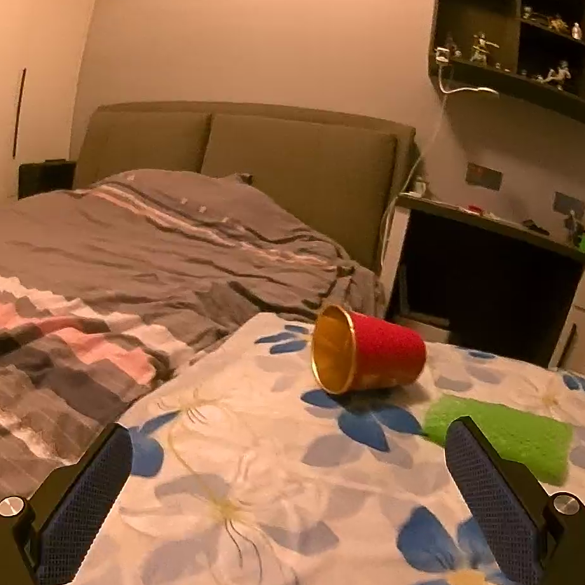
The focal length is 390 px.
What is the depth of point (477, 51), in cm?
125.1
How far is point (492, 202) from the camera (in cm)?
158.1
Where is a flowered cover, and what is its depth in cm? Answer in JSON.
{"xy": [268, 549], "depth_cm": 17.0}
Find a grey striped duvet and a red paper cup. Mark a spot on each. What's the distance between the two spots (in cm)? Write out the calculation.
Grey striped duvet: at (7, 308), depth ≈ 58.8 cm
Red paper cup: at (367, 355), depth ≈ 29.1 cm
Gap across the image ≈ 58.9 cm
Depth gap = 58.8 − 29.1 = 29.7 cm
Distance = √(gap across the image² + depth gap²) = √(58.9² + 29.7²) = 66.0 cm
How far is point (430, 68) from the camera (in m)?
1.331
